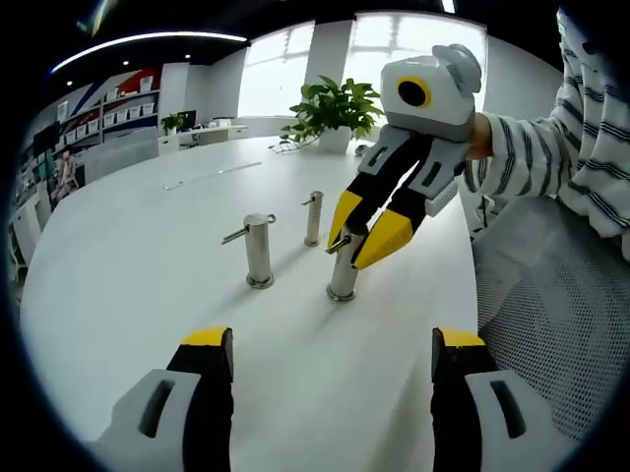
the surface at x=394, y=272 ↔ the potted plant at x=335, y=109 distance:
758 mm
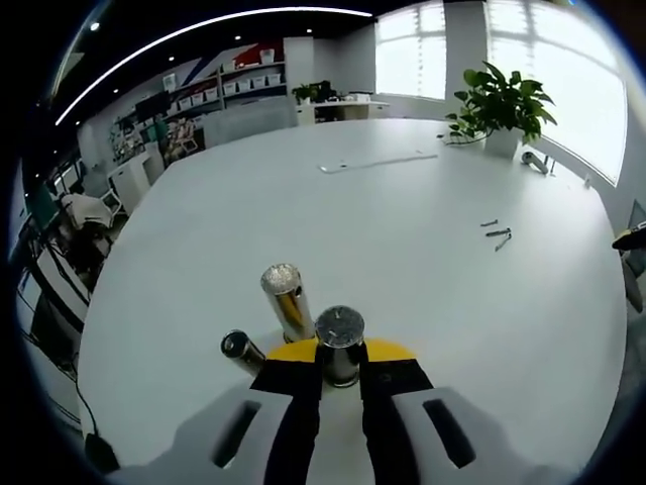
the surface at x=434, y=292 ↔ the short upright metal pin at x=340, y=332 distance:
112 mm
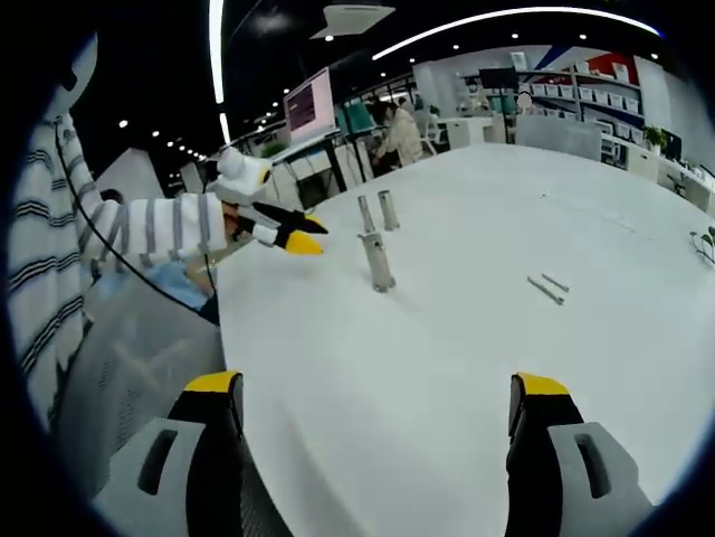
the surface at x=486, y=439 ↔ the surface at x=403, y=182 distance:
588 mm
